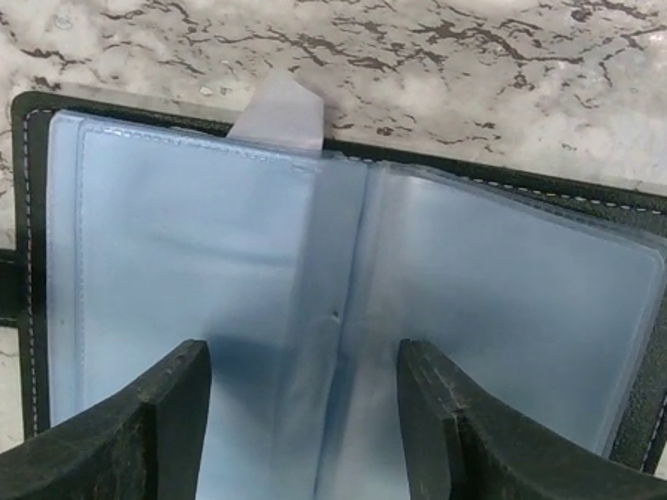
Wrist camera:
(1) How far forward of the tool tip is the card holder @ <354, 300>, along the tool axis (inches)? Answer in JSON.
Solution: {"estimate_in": 0.3}
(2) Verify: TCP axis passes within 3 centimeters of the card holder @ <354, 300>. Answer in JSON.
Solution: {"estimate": true}
